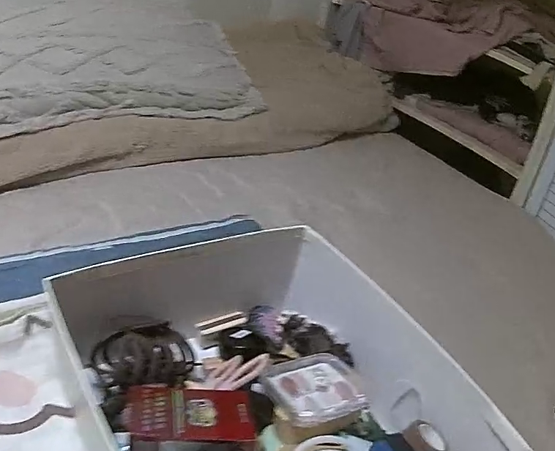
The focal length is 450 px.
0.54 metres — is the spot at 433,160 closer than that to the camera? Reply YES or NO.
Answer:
NO
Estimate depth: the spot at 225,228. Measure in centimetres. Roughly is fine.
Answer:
roughly 64 centimetres
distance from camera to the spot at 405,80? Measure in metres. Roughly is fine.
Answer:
roughly 1.28 metres
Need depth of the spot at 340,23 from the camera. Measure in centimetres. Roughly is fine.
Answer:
roughly 126 centimetres
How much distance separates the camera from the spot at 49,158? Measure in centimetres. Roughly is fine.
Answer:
roughly 65 centimetres
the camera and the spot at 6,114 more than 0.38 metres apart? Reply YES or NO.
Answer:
YES
